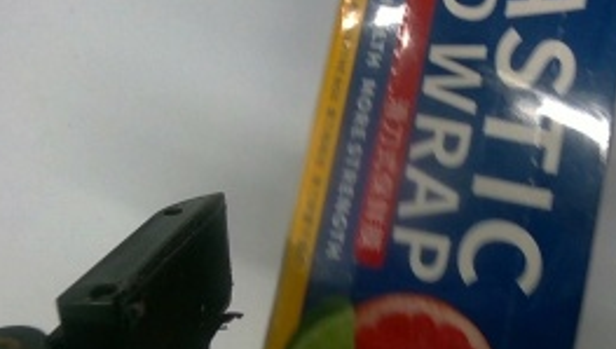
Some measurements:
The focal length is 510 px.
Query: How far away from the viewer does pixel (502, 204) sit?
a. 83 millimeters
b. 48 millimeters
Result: a. 83 millimeters
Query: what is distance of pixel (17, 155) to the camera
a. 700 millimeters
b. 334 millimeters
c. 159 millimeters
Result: c. 159 millimeters
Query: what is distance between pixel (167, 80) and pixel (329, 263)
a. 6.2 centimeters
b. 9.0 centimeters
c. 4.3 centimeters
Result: b. 9.0 centimeters
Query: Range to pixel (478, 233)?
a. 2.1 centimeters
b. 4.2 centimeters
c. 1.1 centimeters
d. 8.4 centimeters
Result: d. 8.4 centimeters
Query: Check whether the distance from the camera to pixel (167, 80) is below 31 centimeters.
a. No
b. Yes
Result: b. Yes
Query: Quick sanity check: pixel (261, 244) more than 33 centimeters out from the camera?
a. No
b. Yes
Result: a. No
